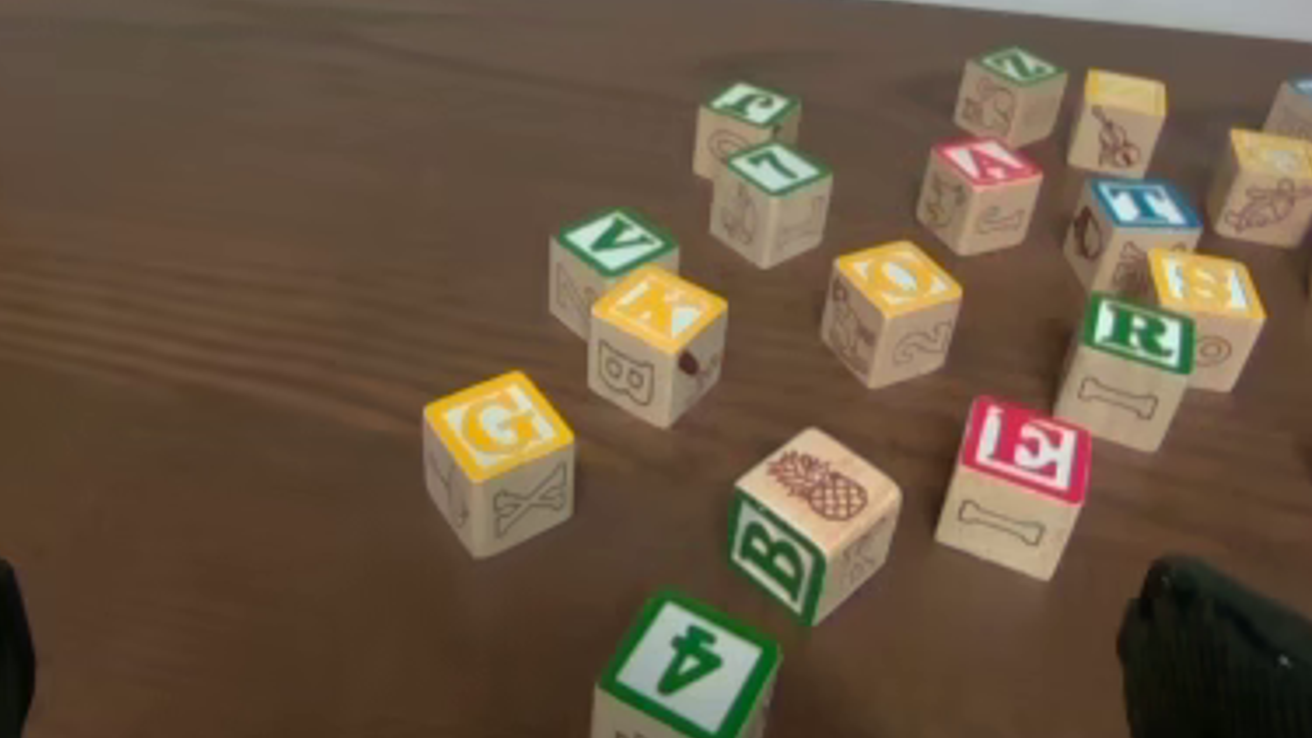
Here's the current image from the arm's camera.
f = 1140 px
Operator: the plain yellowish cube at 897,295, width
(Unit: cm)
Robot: 3.9 cm
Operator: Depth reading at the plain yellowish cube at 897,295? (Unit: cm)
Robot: 33.7 cm
